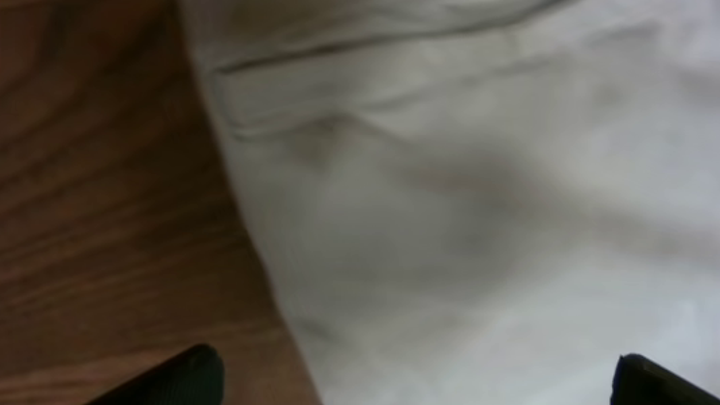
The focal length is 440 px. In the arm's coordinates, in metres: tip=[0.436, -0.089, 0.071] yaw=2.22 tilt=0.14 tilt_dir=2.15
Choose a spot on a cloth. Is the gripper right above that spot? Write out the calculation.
Cloth: at (537, 147)
Going straight down, the gripper lands at: (391, 212)
Error right in the image: about 0.053 m
Error up in the image: about 0.024 m
Image right, in the arm's axes = (cos(yaw), sin(yaw)) = (cos(2.22), sin(2.22)) = (-0.605, 0.797)
Image up, in the arm's axes = (-sin(yaw), cos(yaw)) = (-0.797, -0.605)
Move = error right * image right + error up * image up = 0.053 * (-0.605, 0.797) + 0.024 * (-0.797, -0.605) = (-0.051, 0.028) m
Target = tip + move = (0.436, -0.089) + (-0.051, 0.028) = (0.385, -0.061) m
Distance to move = sqrt((-0.051)^2 + 0.028^2) = 0.058 m
Lined up (within 0.02 m)? 0.058 >= 0.02, so no
